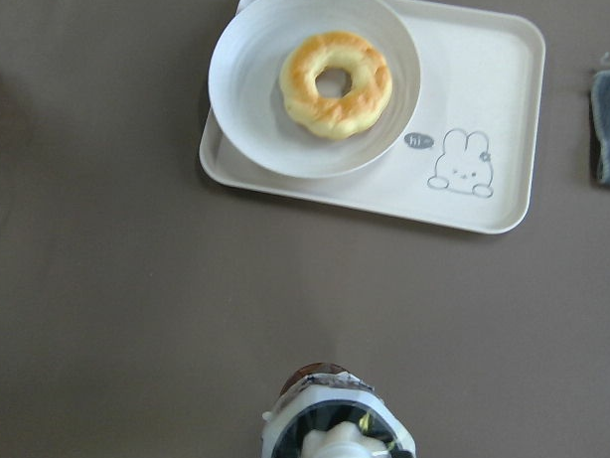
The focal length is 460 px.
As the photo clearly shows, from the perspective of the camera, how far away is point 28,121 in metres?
0.461

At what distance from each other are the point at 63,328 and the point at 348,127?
317 mm

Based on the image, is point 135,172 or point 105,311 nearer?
point 105,311

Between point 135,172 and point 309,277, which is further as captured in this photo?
point 135,172

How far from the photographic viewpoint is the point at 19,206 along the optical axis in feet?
1.453

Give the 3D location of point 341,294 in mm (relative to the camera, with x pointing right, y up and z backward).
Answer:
(33, -59, -414)

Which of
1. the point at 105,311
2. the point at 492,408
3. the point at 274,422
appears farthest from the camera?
the point at 105,311

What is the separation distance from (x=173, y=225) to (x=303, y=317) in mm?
150

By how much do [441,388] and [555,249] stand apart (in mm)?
162

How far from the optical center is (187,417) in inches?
15.61

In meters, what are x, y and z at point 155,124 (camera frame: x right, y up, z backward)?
(-0.148, 0.104, -0.455)

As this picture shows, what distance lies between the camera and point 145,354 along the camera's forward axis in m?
0.409

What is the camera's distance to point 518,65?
0.452 metres

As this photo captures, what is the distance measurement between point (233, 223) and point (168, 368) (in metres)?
0.141

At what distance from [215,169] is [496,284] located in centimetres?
27.8

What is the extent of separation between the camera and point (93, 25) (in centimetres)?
48.2

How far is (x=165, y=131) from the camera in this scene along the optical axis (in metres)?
0.453

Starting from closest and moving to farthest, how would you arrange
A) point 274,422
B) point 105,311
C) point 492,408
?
point 274,422 < point 492,408 < point 105,311

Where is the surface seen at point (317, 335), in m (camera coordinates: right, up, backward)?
(0.011, -0.094, -0.407)

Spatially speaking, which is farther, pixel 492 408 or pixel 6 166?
pixel 6 166

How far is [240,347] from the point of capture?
16.03 inches

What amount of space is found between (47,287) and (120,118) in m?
0.177

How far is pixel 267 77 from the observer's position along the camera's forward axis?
17.88 inches
